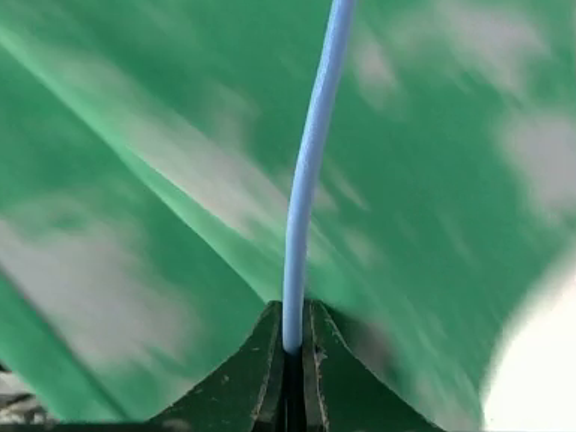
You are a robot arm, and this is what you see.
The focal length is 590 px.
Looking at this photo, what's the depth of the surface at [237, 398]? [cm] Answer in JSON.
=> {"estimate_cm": 8.5}
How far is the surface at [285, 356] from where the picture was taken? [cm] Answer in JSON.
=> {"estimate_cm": 10.6}
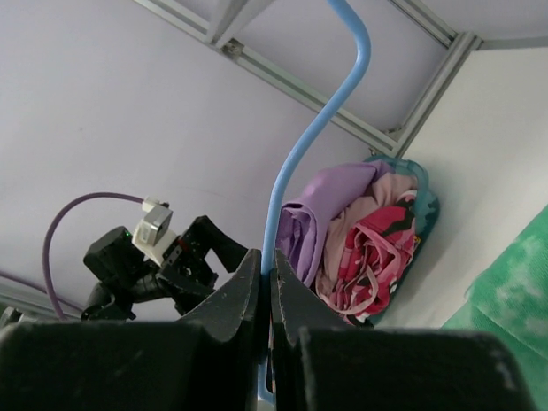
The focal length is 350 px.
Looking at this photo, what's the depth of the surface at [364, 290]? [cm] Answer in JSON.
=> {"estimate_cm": 56.9}
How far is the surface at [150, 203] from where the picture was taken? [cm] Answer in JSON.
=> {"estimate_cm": 45.8}
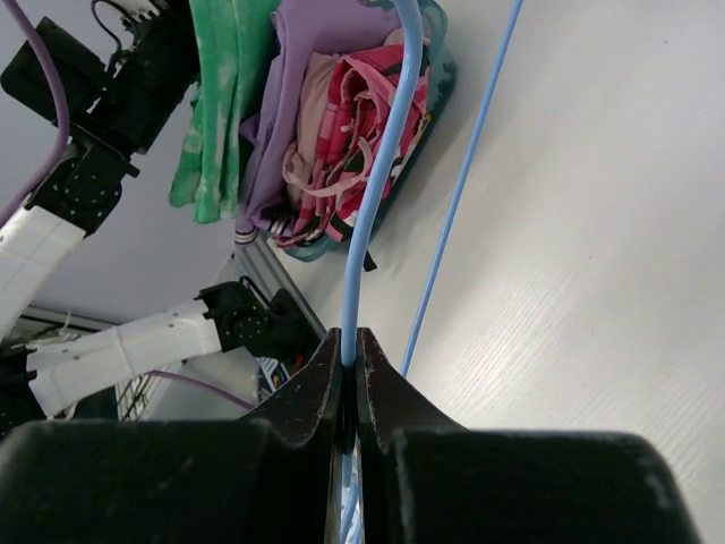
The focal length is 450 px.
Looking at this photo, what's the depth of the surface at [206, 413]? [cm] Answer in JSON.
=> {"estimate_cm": 78.5}
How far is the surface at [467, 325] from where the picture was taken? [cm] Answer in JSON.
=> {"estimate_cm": 46.0}
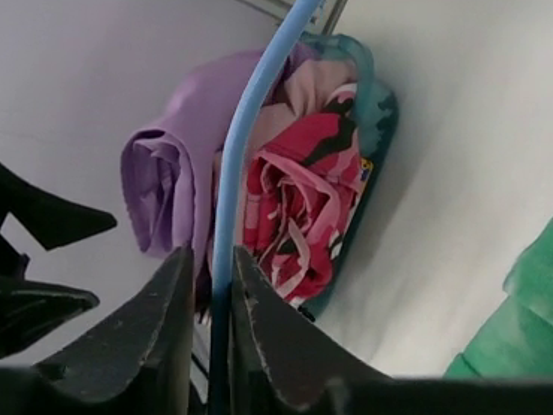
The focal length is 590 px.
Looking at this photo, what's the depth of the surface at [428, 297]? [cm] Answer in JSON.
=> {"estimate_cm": 56.7}
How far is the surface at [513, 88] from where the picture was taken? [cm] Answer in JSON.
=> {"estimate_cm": 54.4}
